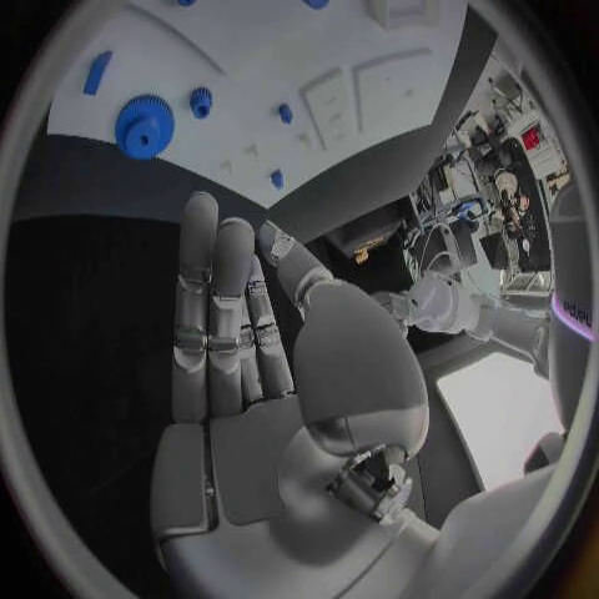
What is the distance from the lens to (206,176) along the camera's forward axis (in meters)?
0.198

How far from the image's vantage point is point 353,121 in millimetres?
186

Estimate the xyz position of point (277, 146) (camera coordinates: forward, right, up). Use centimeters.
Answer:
(20.3, -2.5, 17.4)

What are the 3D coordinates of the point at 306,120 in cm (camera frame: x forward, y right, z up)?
(17.3, 1.5, 18.7)

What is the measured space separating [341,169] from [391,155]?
0.408 feet

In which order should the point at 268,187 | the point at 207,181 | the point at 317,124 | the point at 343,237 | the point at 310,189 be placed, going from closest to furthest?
the point at 317,124
the point at 207,181
the point at 268,187
the point at 310,189
the point at 343,237

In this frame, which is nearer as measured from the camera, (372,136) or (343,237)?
(372,136)

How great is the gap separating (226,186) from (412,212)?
1308 millimetres

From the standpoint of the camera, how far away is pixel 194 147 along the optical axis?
147 millimetres

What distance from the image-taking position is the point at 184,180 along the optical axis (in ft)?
0.617

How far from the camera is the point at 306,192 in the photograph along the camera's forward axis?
0.359m

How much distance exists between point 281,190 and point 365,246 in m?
1.672

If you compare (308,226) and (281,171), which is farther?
(308,226)

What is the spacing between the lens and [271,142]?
0.192 metres

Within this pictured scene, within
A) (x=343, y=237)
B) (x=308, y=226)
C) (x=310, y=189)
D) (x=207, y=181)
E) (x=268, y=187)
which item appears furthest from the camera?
(x=343, y=237)

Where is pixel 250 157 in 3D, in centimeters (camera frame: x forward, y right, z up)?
(20.4, -6.4, 16.2)

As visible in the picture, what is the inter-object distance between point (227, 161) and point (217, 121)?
0.060 metres

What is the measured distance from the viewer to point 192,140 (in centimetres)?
13.8

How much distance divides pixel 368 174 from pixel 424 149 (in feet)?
0.516

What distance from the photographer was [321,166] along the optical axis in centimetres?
28.0

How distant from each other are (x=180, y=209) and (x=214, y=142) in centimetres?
13.2

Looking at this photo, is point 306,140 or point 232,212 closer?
point 306,140

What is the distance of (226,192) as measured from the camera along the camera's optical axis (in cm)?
25.8
